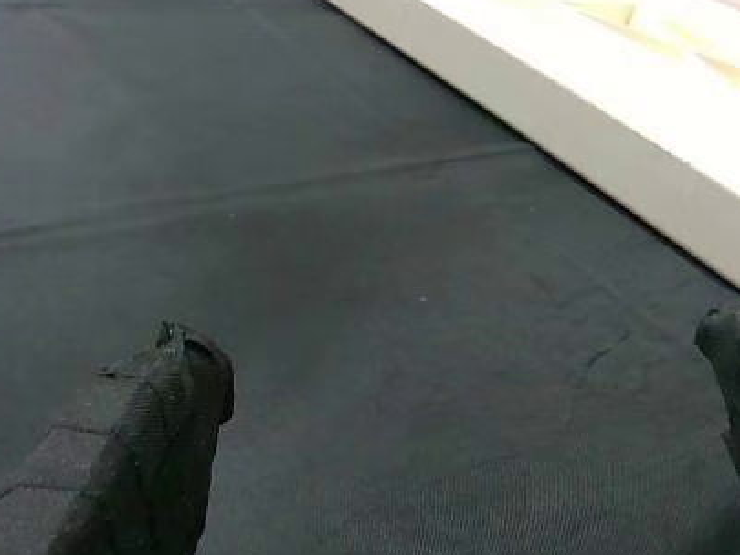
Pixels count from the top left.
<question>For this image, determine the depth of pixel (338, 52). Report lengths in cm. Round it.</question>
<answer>46 centimetres.</answer>
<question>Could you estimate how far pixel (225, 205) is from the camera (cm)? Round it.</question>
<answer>30 centimetres.</answer>
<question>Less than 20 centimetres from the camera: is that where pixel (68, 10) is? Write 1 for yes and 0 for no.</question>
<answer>0</answer>
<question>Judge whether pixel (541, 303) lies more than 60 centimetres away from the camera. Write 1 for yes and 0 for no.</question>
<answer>0</answer>
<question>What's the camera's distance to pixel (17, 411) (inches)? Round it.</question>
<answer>8 inches.</answer>
